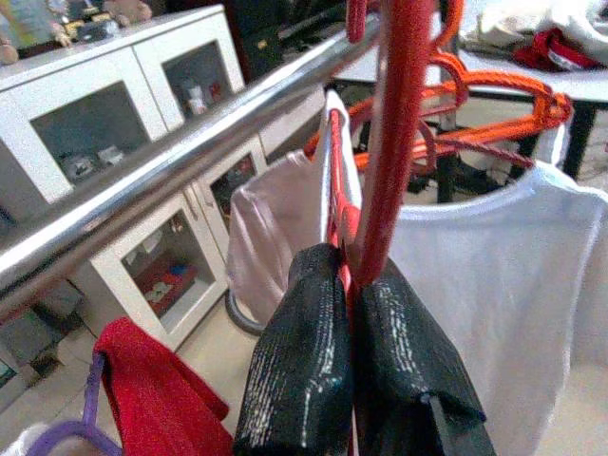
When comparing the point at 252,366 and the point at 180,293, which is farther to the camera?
the point at 180,293

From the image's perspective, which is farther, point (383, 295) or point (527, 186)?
point (527, 186)

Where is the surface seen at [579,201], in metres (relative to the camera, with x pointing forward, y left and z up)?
(0.308, -0.220, 0.022)

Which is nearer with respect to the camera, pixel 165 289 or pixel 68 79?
pixel 68 79

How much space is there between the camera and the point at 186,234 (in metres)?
1.075

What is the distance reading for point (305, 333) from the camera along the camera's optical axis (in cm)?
6.2

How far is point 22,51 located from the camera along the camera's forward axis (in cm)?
96.9

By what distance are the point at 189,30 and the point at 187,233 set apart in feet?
1.798

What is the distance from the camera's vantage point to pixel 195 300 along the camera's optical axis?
3.754 ft

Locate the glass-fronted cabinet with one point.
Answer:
(123,123)

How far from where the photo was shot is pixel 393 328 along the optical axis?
0.062 m

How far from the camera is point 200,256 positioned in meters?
1.113

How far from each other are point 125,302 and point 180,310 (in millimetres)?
212

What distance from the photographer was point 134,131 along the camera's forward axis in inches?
38.28

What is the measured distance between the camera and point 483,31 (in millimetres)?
849

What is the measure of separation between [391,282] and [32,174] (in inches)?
34.90

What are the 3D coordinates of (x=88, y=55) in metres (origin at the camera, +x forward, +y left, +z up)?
(0.829, 0.473, 0.376)

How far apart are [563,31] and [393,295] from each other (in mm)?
842
